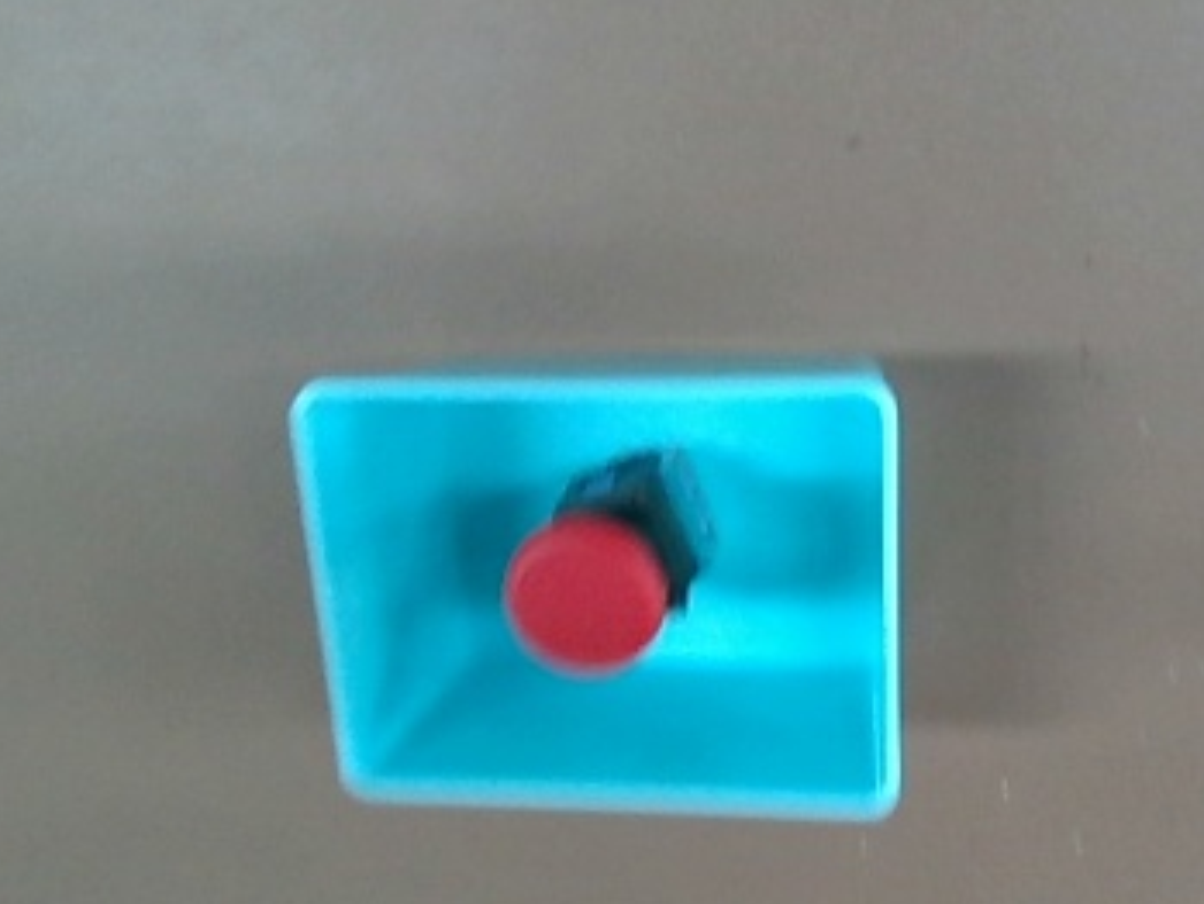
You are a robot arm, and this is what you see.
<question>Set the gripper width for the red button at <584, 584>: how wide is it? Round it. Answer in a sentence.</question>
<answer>The real width of the red button at <584, 584> is roughly 4 cm.</answer>
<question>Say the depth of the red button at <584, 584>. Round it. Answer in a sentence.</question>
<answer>In camera coordinates, the red button at <584, 584> has a depth of 31 cm.</answer>
